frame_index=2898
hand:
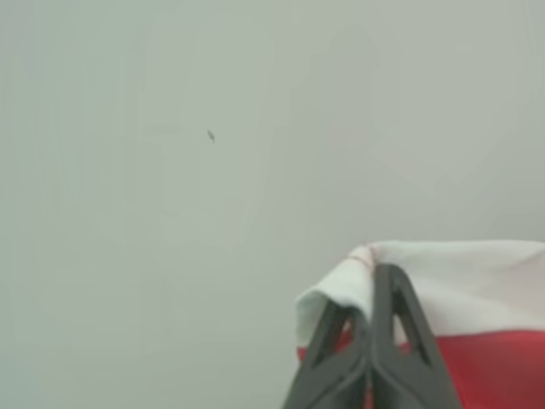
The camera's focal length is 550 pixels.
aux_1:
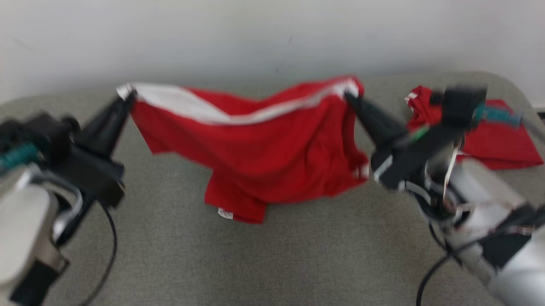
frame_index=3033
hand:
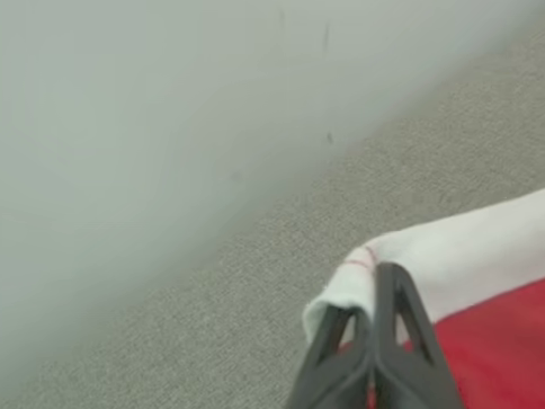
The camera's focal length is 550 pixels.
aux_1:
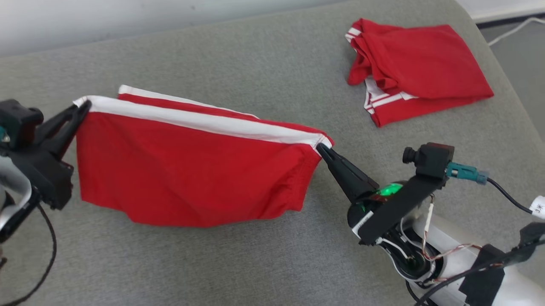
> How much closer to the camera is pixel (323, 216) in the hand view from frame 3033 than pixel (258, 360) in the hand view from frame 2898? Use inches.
9.9 inches
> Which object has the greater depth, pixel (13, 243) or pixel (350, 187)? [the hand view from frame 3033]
Pixel (13, 243)
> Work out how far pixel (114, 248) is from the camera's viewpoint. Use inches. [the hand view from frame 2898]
18.3 inches
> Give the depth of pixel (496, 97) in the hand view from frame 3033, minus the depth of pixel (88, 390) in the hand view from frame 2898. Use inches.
-6.3 inches
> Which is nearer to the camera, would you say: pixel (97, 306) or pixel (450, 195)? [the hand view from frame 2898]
Pixel (97, 306)
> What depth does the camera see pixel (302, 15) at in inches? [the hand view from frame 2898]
19.3 inches
